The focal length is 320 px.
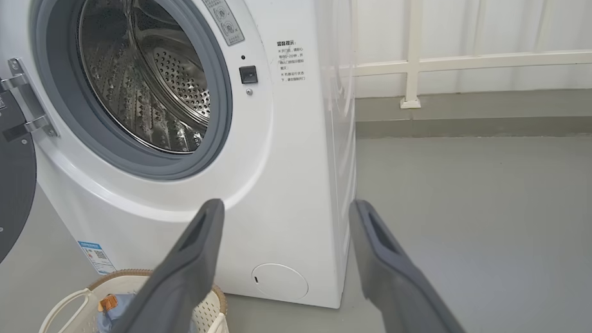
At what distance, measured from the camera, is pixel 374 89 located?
3.872 feet

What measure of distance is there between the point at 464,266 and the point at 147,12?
2.712 feet

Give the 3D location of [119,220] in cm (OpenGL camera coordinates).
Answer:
(-32.5, -10.0, -56.4)

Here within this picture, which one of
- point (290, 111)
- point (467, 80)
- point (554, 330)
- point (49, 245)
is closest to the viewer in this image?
point (290, 111)

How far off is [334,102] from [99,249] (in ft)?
1.885

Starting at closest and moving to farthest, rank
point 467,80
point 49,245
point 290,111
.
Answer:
point 290,111 < point 49,245 < point 467,80

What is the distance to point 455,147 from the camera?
3.458ft

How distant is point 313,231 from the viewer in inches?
18.45

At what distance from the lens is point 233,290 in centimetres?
59.7

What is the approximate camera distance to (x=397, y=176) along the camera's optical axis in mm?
944

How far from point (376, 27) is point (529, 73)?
550 mm

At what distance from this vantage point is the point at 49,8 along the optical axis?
0.389 meters

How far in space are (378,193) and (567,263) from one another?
0.406m

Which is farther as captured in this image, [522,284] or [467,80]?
[467,80]

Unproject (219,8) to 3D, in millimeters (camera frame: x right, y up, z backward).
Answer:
(-85, 177, -344)

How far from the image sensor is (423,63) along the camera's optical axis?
107.0 cm

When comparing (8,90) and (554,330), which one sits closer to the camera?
(8,90)

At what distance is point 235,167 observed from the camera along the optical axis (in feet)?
1.518

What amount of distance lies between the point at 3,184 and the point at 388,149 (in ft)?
3.245

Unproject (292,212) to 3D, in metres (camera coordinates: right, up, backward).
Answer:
(-0.006, -0.066, -0.458)

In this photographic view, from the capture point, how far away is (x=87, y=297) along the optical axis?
0.524 m

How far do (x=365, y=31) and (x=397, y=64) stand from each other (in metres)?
0.154

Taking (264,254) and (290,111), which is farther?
(264,254)
